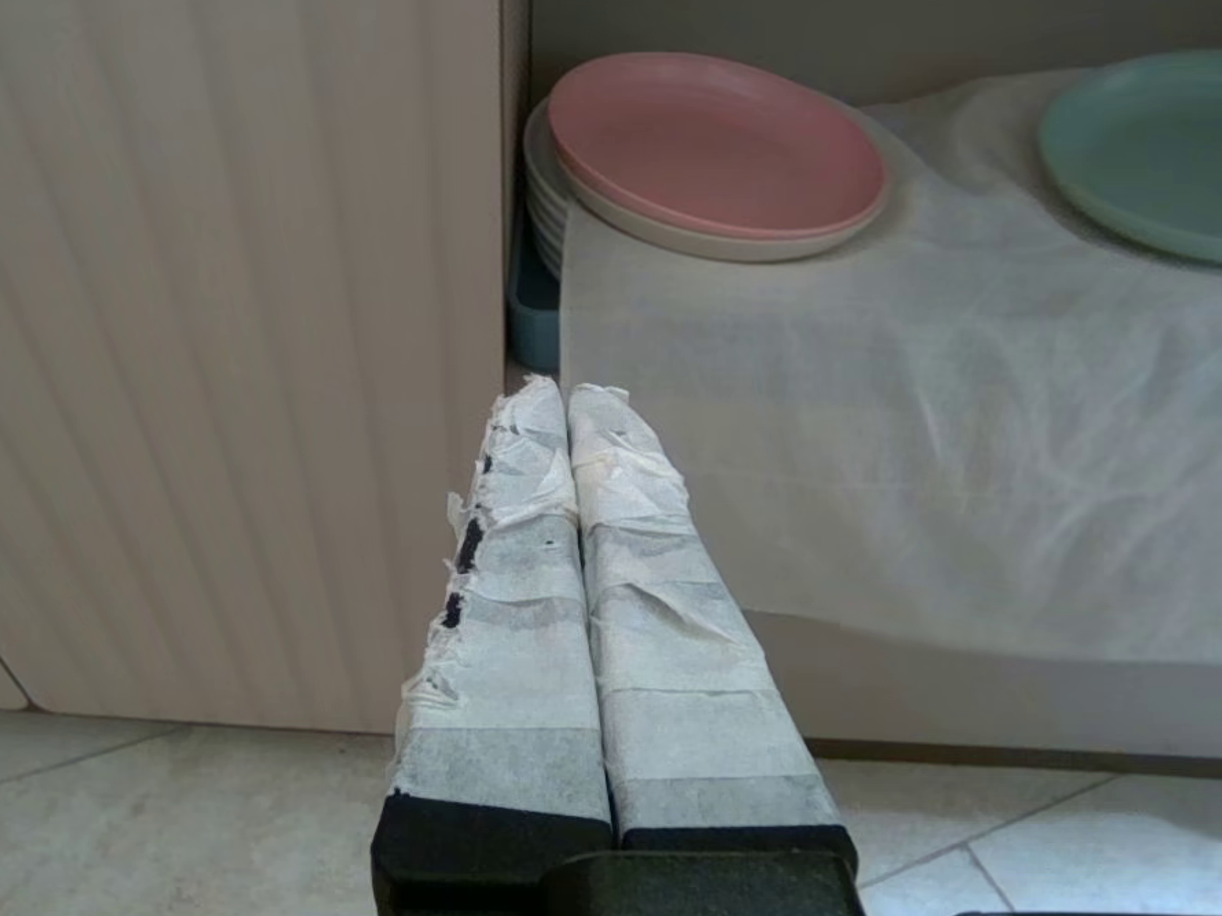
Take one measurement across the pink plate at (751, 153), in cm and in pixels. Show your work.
Actual size: about 19.3 cm
Endpoints: (549, 113), (884, 180)
Apparent size = sqrt((884 - 549)^2 + (180 - 113)^2) = 342 px
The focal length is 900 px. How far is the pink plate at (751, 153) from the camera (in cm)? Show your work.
Distance from the camera = focal length * actual size / apparent size = 900 * 19.3 / 342 = 50.8 cm
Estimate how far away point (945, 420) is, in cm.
47.5
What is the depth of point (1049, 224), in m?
0.495
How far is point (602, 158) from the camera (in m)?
0.503
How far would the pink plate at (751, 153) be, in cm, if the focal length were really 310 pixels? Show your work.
Distance from the camera = focal length * actual size / apparent size = 310 * 19.3 / 342 = 17.5 cm
